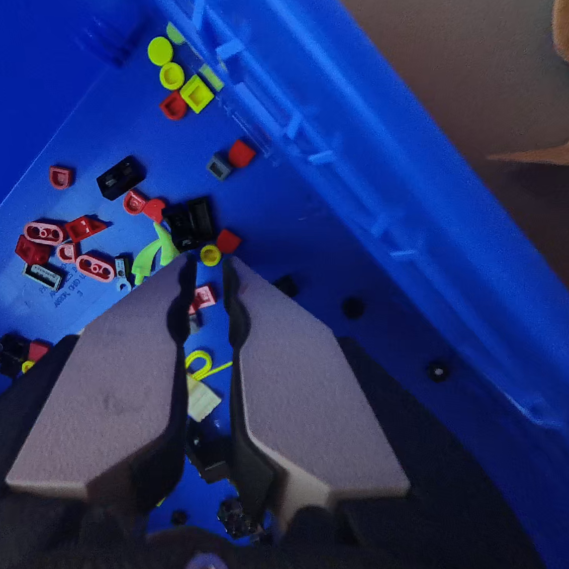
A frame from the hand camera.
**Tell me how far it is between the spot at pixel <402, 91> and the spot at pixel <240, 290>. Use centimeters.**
Around 7.2 cm.

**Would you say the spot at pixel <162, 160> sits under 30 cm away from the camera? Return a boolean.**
True

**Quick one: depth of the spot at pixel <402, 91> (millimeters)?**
Around 47 mm.

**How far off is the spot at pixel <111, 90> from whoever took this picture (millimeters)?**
Around 132 mm.

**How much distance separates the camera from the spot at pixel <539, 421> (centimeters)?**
Around 9.1 cm.

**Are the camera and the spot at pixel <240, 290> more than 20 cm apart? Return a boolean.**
False

